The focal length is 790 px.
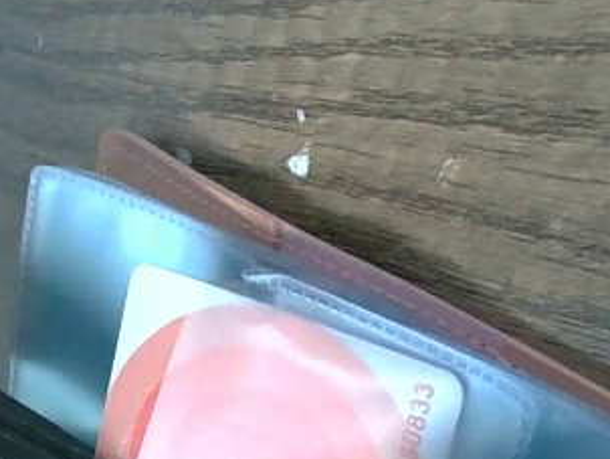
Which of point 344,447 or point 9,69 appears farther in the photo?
point 9,69

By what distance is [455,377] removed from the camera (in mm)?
97

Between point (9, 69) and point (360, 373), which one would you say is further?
point (9, 69)

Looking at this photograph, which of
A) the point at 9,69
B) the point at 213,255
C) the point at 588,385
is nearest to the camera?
the point at 588,385

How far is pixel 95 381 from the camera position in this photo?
14.6 centimetres

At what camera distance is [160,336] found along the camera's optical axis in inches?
4.73

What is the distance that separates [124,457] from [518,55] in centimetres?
8.3

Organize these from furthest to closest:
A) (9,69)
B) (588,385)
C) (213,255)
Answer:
(9,69)
(213,255)
(588,385)

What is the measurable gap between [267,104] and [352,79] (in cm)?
2.0

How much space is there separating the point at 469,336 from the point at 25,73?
14.7 centimetres

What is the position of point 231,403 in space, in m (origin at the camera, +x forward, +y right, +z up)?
(0.113, -0.010, -0.025)

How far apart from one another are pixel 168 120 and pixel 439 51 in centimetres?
6.6

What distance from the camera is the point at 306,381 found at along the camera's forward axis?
10.7 cm

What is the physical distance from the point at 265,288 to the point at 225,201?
31 mm

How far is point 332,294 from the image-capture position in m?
0.11

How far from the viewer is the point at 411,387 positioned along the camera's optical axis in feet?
0.33

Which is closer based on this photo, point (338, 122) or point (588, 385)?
point (588, 385)

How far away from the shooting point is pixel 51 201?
14.6 centimetres

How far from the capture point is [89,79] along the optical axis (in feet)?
0.61

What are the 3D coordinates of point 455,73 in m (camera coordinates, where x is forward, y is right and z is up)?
(0.111, 0.021, 0.022)

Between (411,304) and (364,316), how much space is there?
0.01 m

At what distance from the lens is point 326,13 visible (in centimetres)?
13.1

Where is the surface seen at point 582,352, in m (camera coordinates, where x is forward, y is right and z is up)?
(0.093, 0.034, -0.015)
